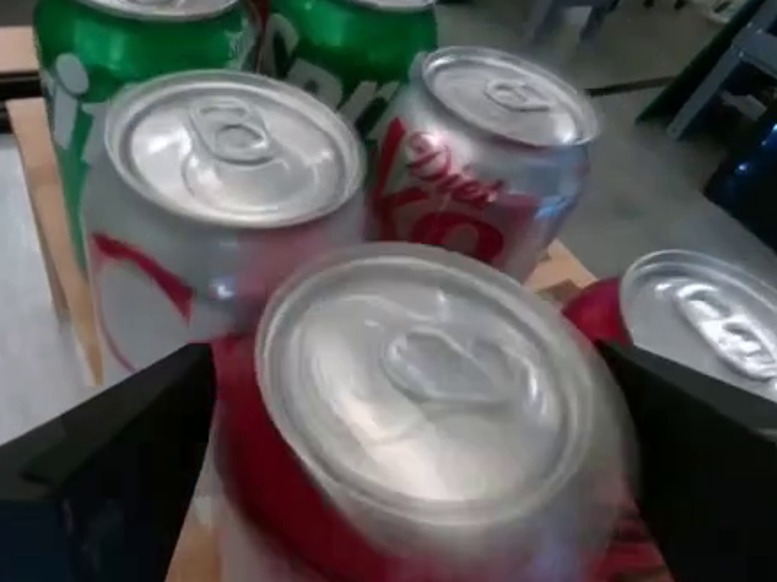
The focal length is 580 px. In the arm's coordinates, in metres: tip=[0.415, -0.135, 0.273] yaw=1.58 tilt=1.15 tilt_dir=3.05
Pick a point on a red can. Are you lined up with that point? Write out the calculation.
Red can: at (422, 386)
Going straight down, the gripper lands at: (403, 377)
Error right in the picture ≈ -0.003 m
Error up in the picture ≈ -0.013 m
Picture right, in the arm's axes = (cos(yaw), sin(yaw)) = (cos(1.58), sin(1.58)) = (-0.009, 1.000)
Picture up, in the arm's axes = (-sin(yaw), cos(yaw)) = (-1.000, -0.009)
Move = error right · picture right + error up · picture up = -0.003 · (-0.009, 1.000) + (-0.013) · (-1.000, -0.009) = (0.013, -0.003) m
Target = tip + move = (0.415, -0.135) + (0.013, -0.003) = (0.428, -0.138) m
Distance to move = √(0.013² + (-0.003)²) = 0.013 m
Lined up (within 0.02 m)? 0.013 < 0.02, so yes
